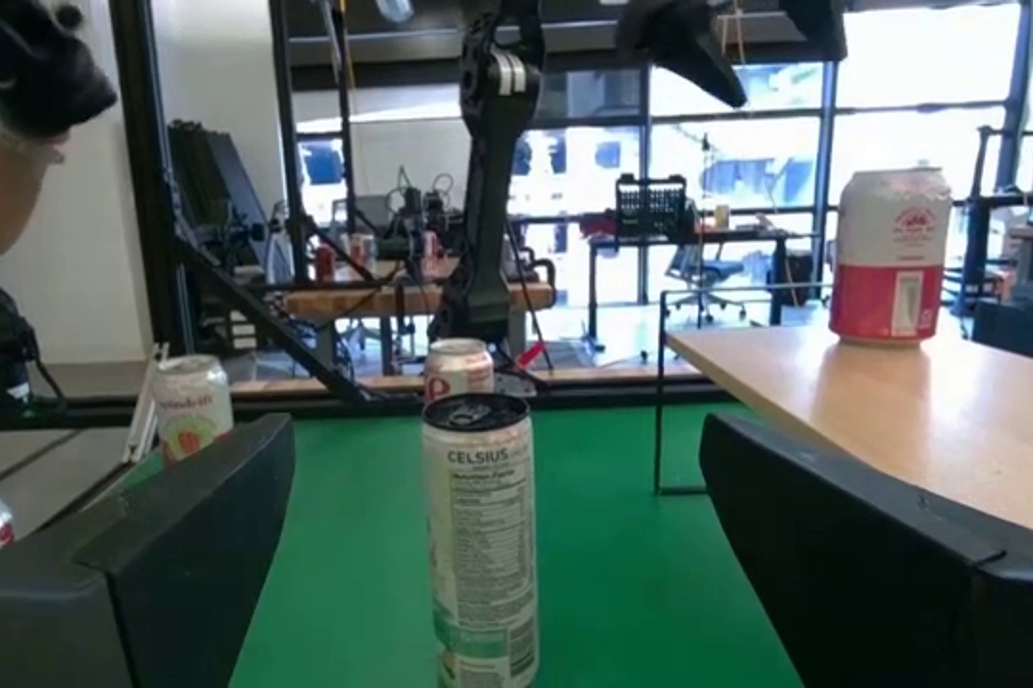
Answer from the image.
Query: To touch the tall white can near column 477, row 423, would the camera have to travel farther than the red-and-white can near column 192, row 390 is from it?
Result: No
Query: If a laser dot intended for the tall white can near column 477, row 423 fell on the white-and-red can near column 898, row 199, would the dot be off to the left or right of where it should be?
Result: Right
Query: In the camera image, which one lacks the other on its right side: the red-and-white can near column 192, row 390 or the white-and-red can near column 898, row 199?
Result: The white-and-red can
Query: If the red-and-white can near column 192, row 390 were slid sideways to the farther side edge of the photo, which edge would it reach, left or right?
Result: Right
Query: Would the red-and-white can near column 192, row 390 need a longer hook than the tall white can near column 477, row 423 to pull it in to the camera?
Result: Yes
